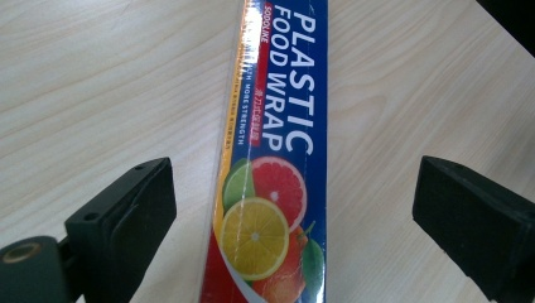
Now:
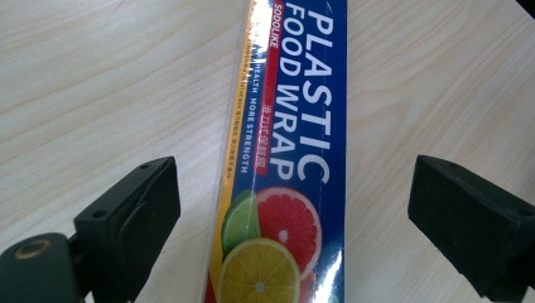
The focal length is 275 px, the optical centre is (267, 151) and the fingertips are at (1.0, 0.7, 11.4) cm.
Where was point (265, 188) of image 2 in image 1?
[258, 157]
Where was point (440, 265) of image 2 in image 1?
[416, 238]
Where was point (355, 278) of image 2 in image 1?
[340, 249]
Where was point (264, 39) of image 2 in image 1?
[256, 35]
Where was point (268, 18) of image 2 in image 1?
[259, 18]
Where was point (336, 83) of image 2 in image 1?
[318, 73]
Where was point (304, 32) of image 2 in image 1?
[290, 29]
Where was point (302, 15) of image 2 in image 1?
[288, 16]
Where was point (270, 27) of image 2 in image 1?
[261, 25]
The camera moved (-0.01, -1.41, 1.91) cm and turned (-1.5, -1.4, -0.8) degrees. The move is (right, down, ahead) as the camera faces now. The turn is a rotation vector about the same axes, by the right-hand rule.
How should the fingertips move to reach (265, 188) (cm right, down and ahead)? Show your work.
Match in image 1: (258, 157)
Lens distortion: small
With the camera's turn undone = (258, 157) rotated by (1.5, 1.4, 0.8) degrees = (265, 150)
Disparity in y = 150 - 188 = -38 px
Pixels from centre = 150 - 151 = -1 px
Depth = (focal length * move down - pixels from centre * move ahead) / disparity = (275 * (-1.41) - (-1) * 1.91) / (-38) = (-387.75 - (-1.91)) / (-38) = -385.84 / (-38) = 10.2 cm
Right of the camera = (x - centre x) * depth / focal length = (265 - 267) * 10.2 / 275 = -0.1 cm
Down from the camera = (y - centre y) * depth / focal length = (188 - 151) * 10.2 / 275 = 1.4 cm
From the fingertips = (right, down, depth) - fingertips = (-0.1, 1.4, 10.2) - (1.0, 0.7, 11.4) = (-1.1, 0.7, -1.2) cm
Would the fingertips close on that exact spot? yes
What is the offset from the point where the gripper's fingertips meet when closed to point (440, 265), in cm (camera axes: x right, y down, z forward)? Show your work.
Match in image 1: (416, 238)
Lens distortion: small
With the camera's turn undone = (416, 238) rotated by (1.5, 1.4, 0.8) degrees = (422, 233)
Disparity in y = 233 - 265 = -32 px
Pixels from centre = 233 - 151 = 82 px
Depth = (focal length * move down - pixels from centre * move ahead) / disparity = (275 * (-1.41) - 82 * 1.91) / (-32) = (-387.75 - 156.62) / (-32) = -544.37 / (-32) = 17.0 cm
Right of the camera = (x - centre x) * depth / focal length = (440 - 267) * 17.0 / 275 = 10.7 cm
Down from the camera = (y - centre y) * depth / focal length = (265 - 151) * 17.0 / 275 = 7.0 cm
From the fingertips = (right, down, depth) - fingertips = (10.7, 7.0, 17.0) - (1.0, 0.7, 11.4) = (9.7, 6.3, 5.6) cm
Would the fingertips close on that exact spot? no
